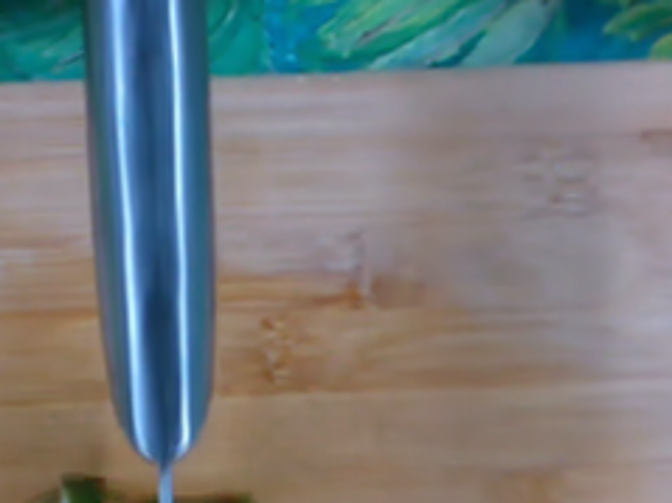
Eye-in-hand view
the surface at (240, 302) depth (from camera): 30.8 cm
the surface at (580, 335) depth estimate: 31.9 cm
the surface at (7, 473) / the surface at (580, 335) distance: 14.4 cm
